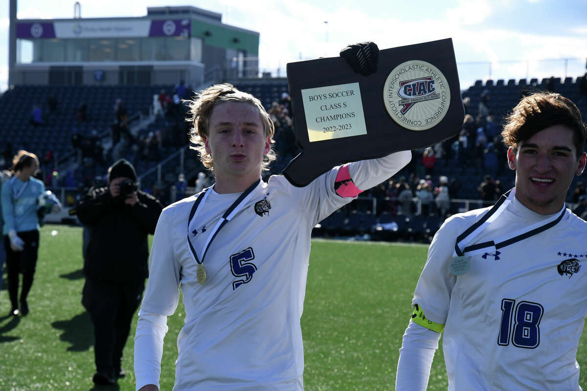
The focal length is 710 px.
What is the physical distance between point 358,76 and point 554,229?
0.88 m

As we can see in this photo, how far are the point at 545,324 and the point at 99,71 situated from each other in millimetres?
39781

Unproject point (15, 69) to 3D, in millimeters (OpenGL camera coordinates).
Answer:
(-16522, 7484, -42219)

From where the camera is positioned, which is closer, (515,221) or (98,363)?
(515,221)

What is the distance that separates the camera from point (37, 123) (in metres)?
33.3

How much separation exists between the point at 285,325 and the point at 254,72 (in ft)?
102

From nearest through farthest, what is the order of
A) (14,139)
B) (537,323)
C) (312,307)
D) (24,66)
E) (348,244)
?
(537,323) < (312,307) < (348,244) < (14,139) < (24,66)

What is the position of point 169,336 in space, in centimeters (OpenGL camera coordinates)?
(-140, -158, -799)

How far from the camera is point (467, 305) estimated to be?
2.47m

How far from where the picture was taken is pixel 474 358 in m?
2.43

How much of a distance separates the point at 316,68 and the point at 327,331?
237 inches

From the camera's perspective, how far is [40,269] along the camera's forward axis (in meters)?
13.1

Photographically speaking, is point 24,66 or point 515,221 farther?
point 24,66

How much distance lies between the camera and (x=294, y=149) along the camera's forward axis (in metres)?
21.8

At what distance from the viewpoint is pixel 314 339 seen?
7719mm

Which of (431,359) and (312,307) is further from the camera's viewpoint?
(312,307)

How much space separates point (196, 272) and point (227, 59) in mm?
32778

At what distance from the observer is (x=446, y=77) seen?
2430 mm

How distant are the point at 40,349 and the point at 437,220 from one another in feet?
41.9

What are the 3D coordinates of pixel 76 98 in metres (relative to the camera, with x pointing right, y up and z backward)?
(-10.94, 4.90, -35.84)

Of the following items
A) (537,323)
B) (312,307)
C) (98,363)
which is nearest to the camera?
(537,323)

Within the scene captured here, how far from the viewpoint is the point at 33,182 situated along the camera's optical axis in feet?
27.6

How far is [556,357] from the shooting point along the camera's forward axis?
7.72ft
